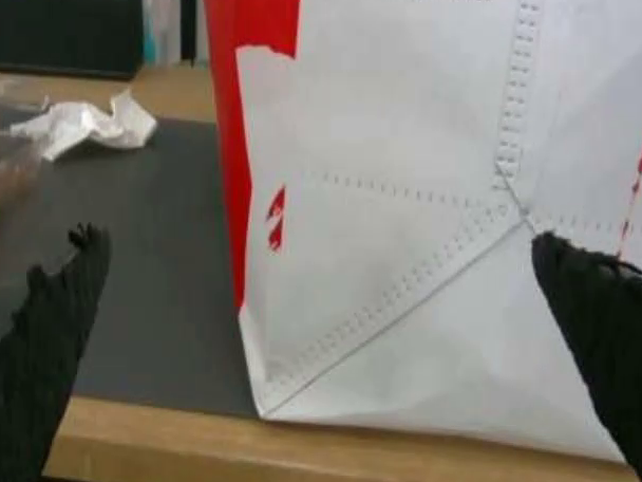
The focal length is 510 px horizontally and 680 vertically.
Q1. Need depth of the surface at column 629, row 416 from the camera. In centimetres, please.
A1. 9.8 centimetres

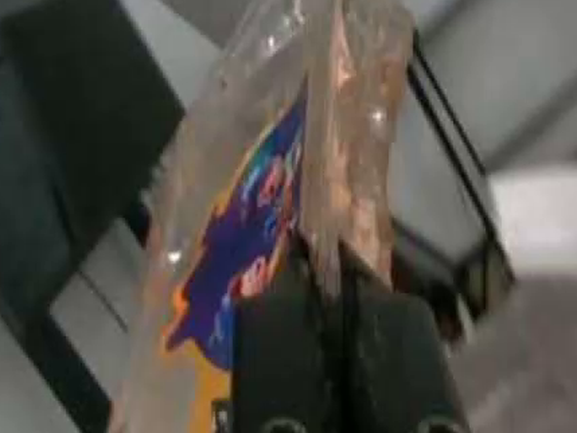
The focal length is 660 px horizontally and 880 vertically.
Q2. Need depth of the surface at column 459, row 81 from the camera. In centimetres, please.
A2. 297.9 centimetres

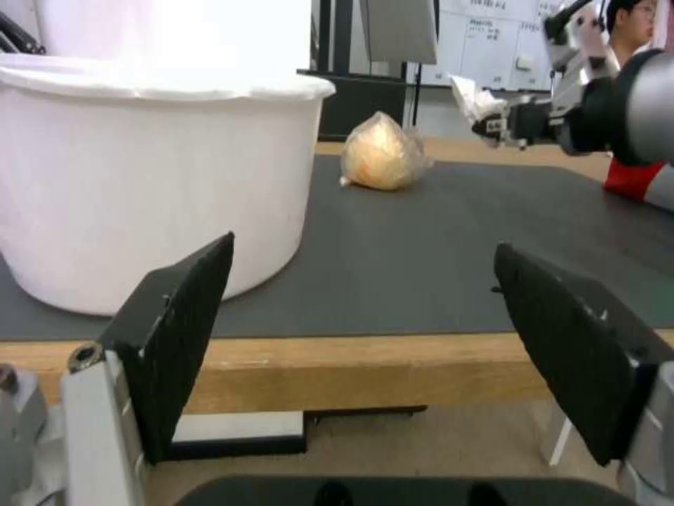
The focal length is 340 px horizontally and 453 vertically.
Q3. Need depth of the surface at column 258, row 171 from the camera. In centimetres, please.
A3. 17.6 centimetres

